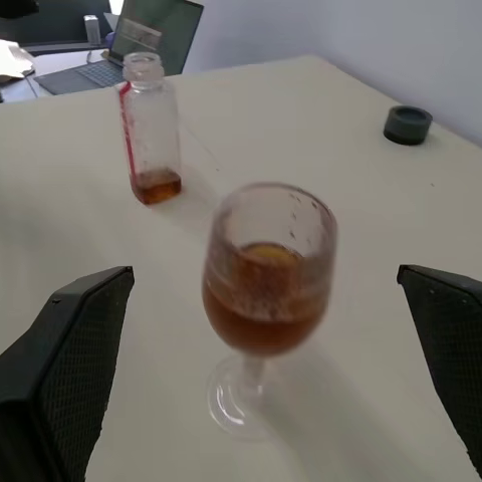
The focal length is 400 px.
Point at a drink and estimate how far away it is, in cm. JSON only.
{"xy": [153, 186], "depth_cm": 46.2}
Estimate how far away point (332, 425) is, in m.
0.285
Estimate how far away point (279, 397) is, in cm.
30.1
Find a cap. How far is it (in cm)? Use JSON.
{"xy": [407, 126], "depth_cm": 57.5}
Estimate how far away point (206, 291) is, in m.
0.220
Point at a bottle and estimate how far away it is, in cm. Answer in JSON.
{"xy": [148, 99], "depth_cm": 40.4}
